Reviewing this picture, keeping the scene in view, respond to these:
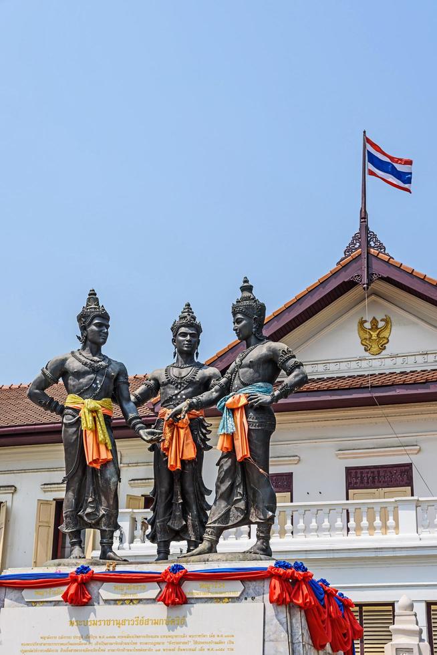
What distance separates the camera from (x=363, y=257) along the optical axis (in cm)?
2044

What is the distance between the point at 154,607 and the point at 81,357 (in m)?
2.72

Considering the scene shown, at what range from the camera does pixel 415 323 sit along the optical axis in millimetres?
20891

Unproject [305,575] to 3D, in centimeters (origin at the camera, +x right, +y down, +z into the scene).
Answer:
(72, 204, 873)

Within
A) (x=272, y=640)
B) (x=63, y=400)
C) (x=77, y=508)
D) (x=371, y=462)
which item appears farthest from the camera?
(x=63, y=400)

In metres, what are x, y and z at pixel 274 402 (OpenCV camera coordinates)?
(0.51, 0.69, 9.78)

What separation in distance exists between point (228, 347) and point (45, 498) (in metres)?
5.02

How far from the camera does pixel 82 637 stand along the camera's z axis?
8.96 metres

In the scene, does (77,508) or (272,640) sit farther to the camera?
(77,508)

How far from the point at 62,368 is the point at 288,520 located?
7959mm

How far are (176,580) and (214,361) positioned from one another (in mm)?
12088

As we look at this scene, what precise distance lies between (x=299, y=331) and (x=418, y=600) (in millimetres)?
6429

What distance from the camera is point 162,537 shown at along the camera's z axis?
1005 centimetres

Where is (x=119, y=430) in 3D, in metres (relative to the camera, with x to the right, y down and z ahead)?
(-2.00, 2.06, 21.34)

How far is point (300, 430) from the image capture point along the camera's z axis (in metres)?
20.4

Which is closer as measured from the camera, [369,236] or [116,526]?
[116,526]

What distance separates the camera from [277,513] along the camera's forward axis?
17.6 meters

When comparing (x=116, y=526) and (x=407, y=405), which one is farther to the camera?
(x=407, y=405)

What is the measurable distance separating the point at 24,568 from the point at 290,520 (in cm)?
876

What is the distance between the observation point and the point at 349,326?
69.7 ft

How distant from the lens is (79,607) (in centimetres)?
910

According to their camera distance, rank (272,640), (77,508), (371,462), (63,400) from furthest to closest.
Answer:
(63,400), (371,462), (77,508), (272,640)

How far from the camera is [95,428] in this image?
10055mm
